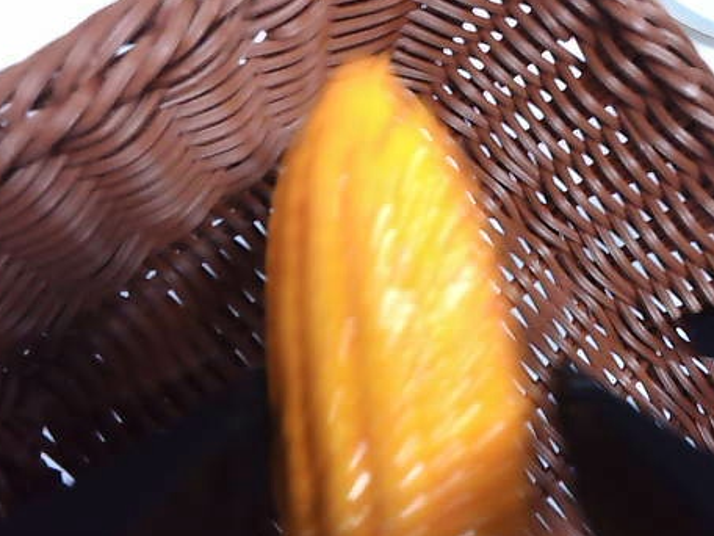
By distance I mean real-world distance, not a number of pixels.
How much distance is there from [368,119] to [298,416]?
5.2 cm

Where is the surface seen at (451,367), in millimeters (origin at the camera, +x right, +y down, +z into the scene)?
(16, 16, 117)

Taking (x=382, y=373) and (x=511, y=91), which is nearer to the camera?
(x=382, y=373)

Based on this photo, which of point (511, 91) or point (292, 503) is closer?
point (292, 503)

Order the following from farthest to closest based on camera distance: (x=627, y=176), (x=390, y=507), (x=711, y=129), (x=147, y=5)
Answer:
(x=627, y=176), (x=711, y=129), (x=147, y=5), (x=390, y=507)

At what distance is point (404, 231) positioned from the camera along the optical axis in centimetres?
12.0

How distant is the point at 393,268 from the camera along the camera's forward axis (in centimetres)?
11.9

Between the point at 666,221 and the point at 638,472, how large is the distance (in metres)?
0.156

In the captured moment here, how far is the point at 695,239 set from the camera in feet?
0.738

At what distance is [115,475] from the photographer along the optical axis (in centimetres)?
9.4

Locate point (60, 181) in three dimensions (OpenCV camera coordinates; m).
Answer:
(-0.080, -0.024, 0.200)

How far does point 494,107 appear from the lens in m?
0.244

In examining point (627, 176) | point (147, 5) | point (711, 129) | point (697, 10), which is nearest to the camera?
point (147, 5)

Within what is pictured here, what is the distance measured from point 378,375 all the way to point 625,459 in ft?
0.130

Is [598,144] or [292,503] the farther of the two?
[598,144]

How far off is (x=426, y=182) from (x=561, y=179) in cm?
13.3

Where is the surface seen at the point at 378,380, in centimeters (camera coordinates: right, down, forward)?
(0.3, 1.8, 11.5)

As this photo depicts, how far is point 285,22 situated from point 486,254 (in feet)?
0.389

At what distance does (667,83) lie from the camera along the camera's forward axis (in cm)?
21.0

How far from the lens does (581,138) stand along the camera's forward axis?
23.3cm

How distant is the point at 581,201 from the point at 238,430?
168mm

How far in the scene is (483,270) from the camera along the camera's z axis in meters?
0.125

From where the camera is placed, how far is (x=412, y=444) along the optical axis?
114mm
